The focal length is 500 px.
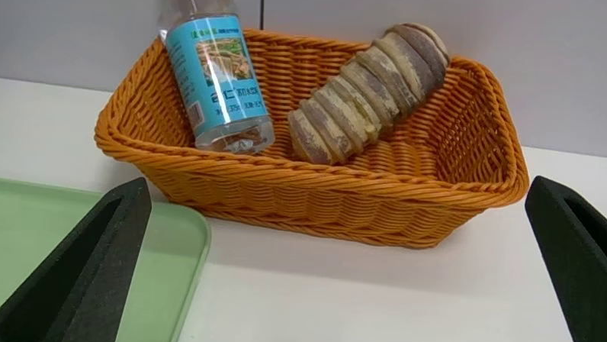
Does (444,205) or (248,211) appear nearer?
(444,205)

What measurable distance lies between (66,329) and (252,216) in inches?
12.25

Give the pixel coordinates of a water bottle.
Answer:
[213, 66]

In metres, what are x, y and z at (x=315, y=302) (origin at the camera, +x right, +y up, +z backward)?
(0.008, -0.094, -0.345)

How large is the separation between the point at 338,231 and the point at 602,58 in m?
0.287

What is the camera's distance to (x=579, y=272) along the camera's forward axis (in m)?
0.100

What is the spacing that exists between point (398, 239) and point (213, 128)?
164 mm

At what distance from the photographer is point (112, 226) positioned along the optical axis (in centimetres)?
10.2

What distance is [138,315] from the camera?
32.0 centimetres

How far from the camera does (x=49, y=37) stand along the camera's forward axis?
500 mm

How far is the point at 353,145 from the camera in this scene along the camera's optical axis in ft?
1.369

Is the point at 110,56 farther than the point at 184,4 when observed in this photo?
Yes

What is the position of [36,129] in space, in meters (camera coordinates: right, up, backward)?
(-0.256, 0.039, -0.475)

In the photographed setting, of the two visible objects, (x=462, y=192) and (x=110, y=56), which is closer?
(x=462, y=192)

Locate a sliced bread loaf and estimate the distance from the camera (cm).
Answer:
[370,90], 41.1 cm

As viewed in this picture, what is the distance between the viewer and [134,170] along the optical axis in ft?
1.438

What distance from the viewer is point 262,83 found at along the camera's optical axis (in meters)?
0.475

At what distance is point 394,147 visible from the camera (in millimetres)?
466

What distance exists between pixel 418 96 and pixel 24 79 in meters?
0.412
